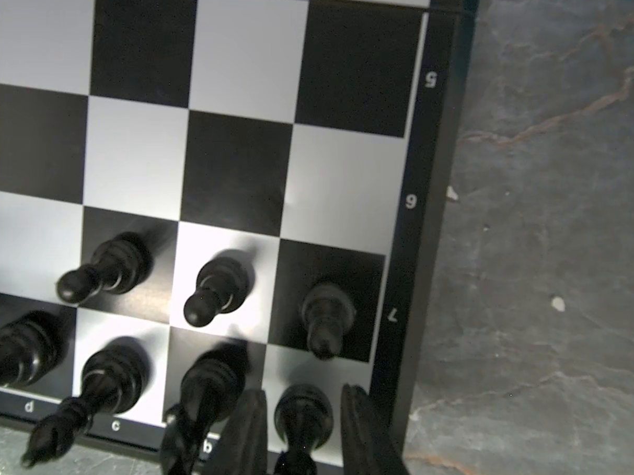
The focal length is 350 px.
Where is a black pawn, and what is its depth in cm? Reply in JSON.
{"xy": [116, 270], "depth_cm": 10.1}
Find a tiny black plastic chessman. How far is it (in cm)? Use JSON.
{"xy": [116, 370], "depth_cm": 10.7}
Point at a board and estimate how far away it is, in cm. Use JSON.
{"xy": [186, 68], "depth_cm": 10.2}
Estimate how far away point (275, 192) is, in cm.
10.3
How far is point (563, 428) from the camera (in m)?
0.117
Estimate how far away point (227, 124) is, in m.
0.103
